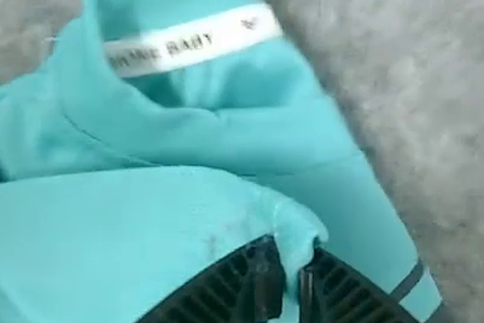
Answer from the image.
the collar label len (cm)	5
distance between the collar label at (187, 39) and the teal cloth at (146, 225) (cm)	5
